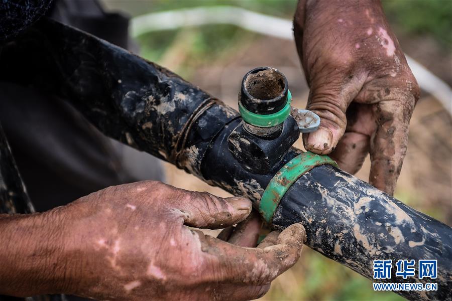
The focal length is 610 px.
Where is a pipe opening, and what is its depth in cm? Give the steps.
Location: (263, 91)
Endpoints: (242, 104), (285, 77)
Apparent size = sqrt((285 - 242)^2 + (104 - 77)^2) = 51 px
Actual size ≈ 3.4 cm
Distance = focal length * actual size / apparent size = 610 * 3.4 / 51 = 40.7 cm
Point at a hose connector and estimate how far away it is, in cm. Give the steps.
Location: (263, 121)
Endpoints: (258, 173), (268, 66)
Apparent size = sqrt((268 - 258)^2 + (173 - 66)^2) = 107 px
Actual size ≈ 7.3 cm
Distance = focal length * actual size / apparent size = 610 * 7.3 / 107 = 41.6 cm
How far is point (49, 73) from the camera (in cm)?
52.8
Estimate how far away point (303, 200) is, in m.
0.43
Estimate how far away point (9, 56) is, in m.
0.53
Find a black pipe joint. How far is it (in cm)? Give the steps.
Location: (262, 147)
Endpoints: (232, 154), (299, 136)
Apparent size = sqrt((299 - 232)^2 + (154 - 136)^2) = 69 px
Actual size ≈ 4.9 cm
Distance = focal length * actual size / apparent size = 610 * 4.9 / 69 = 43.3 cm
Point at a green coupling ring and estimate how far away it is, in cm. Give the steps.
Location: (288, 179)
Endpoints: (259, 210), (315, 153)
Apparent size = sqrt((315 - 259)^2 + (210 - 153)^2) = 80 px
Actual size ≈ 5.7 cm
Distance = focal length * actual size / apparent size = 610 * 5.7 / 80 = 43.5 cm
